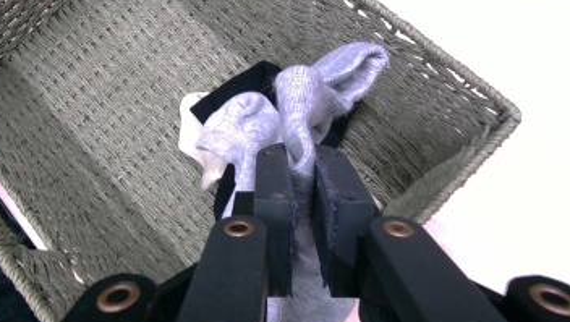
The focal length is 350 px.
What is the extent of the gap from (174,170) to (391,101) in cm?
19.4

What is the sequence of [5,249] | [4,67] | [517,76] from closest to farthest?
[5,249] < [517,76] < [4,67]

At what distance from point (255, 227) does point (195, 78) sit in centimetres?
28.6

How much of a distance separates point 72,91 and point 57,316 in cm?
22.8

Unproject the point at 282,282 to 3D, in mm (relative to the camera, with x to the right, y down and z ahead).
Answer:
(-1, 28, 83)

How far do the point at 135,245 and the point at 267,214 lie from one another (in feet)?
0.87

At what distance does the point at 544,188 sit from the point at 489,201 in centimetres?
4.5

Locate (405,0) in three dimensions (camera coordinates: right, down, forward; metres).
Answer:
(0.114, -0.152, 0.335)

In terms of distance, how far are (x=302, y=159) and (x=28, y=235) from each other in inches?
11.85

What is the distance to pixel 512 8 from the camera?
1.074 ft

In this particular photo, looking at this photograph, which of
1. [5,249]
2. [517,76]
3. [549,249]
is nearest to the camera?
[5,249]

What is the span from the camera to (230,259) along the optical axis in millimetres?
63

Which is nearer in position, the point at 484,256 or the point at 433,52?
the point at 433,52

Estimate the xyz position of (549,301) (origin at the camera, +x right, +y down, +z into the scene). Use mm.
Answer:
(42, 23, 59)

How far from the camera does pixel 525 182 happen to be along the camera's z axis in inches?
11.80

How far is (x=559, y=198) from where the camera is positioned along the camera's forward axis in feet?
0.97

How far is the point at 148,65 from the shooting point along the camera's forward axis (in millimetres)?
335

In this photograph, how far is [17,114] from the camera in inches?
13.10

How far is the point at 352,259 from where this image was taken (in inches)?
3.19

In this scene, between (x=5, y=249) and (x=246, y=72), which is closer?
(x=5, y=249)

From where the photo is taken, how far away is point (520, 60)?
1.044 feet

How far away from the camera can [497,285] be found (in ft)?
0.94

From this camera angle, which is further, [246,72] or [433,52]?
[246,72]
